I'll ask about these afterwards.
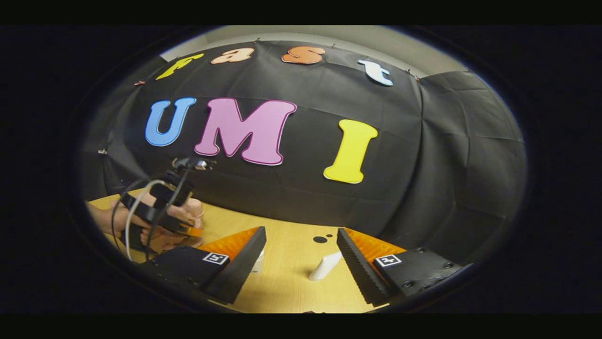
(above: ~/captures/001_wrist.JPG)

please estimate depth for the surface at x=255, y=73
45cm.

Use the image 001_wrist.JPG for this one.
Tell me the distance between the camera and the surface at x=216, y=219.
49cm.

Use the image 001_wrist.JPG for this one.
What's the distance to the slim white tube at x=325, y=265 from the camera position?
25cm.

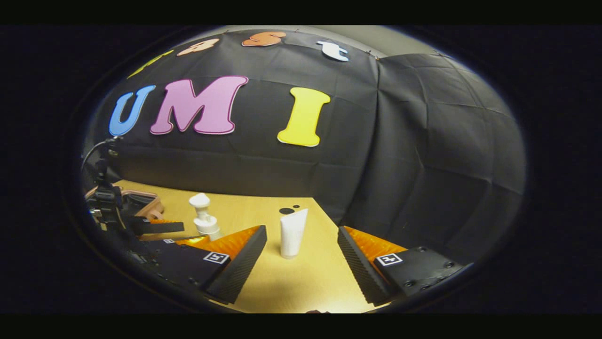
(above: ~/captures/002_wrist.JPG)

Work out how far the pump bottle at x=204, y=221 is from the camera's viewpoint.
21cm.

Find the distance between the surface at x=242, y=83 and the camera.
40cm.

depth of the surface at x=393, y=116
58cm.

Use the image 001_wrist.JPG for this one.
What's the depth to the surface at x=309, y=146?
52cm.

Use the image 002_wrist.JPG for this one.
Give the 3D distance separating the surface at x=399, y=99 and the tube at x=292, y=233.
80cm.

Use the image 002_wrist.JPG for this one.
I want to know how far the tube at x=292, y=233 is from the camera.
24cm.

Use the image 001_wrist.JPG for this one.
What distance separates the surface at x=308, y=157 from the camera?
53cm.

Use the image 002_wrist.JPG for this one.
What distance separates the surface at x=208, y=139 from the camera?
44cm.

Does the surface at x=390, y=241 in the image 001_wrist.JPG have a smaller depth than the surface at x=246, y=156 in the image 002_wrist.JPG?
No.

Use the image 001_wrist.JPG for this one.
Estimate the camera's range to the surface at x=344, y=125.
52cm.

